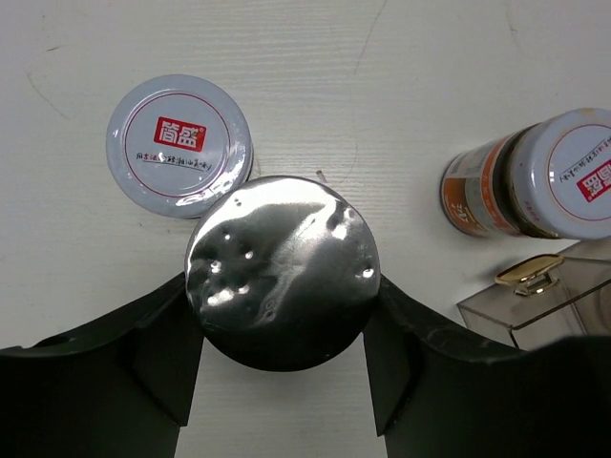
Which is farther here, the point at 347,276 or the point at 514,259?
the point at 514,259

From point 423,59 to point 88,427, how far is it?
0.921 feet

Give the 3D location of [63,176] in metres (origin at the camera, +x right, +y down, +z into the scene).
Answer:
(-0.156, -0.037, 0.247)

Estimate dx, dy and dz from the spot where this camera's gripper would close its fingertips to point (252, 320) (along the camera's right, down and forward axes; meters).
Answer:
(-0.008, 0.008, -0.042)

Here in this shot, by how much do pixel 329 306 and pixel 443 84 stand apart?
0.220 metres

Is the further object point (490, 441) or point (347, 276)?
point (347, 276)

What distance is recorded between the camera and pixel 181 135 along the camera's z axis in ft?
0.517

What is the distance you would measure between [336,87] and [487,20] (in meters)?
0.120

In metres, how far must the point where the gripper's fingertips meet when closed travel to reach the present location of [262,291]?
0.043

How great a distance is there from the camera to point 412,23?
261 millimetres

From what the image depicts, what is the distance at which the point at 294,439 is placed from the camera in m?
0.258

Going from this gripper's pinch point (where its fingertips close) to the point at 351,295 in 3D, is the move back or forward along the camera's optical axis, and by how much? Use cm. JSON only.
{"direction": "back", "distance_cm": 4.0}

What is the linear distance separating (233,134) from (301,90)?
0.116 m

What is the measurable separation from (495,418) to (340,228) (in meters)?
0.065

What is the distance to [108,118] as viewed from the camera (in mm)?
248

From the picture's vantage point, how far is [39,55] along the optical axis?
0.805 ft

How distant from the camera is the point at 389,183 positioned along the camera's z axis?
26.1 centimetres

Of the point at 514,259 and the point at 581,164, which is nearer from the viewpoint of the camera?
the point at 581,164

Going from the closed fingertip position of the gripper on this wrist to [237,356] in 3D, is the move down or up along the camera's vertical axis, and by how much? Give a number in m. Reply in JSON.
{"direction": "down", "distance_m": 0.019}

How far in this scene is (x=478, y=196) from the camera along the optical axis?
8.31 inches

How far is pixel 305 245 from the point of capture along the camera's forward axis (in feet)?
0.354

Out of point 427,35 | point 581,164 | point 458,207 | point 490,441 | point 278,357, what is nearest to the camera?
point 490,441

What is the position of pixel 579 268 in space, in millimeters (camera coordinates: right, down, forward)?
(173, 22, 228)

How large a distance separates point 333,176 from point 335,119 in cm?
3.9

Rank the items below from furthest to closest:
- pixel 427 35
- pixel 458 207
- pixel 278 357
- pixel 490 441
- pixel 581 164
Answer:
pixel 427 35 > pixel 458 207 > pixel 581 164 > pixel 278 357 > pixel 490 441

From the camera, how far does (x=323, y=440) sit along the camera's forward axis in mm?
259

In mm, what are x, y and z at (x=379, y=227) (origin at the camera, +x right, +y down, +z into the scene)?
(56, -3, 261)
